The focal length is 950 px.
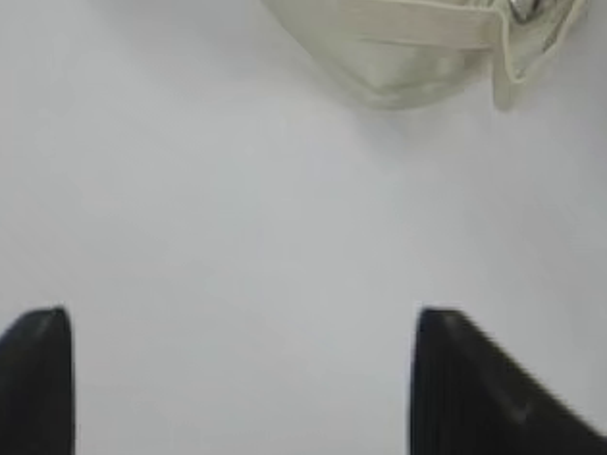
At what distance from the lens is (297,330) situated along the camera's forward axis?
447mm

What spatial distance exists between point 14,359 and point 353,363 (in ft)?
1.140

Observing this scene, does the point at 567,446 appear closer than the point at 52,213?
Yes

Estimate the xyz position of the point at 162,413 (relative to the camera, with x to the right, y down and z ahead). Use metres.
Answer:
(-0.062, 0.081, 0.423)

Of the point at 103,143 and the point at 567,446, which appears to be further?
the point at 103,143

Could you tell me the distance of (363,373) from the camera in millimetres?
438

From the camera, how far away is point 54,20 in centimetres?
53.5

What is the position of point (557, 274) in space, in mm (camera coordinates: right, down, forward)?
(120, 21, 470)

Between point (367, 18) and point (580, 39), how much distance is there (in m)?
0.158

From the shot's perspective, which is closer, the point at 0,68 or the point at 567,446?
the point at 567,446

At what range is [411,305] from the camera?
1.499 feet

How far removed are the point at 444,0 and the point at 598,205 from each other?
0.134 metres

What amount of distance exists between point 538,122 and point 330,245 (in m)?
0.137

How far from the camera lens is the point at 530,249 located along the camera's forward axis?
476mm

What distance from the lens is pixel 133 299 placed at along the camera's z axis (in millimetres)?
449

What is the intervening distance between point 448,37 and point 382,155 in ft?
0.244

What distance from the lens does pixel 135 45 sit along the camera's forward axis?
52.9 centimetres

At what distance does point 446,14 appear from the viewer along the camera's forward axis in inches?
17.40

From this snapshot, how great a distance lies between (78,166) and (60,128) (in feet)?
0.091

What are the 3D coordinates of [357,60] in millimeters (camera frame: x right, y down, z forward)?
(28, -86, 486)

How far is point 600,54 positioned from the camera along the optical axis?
54.1 cm
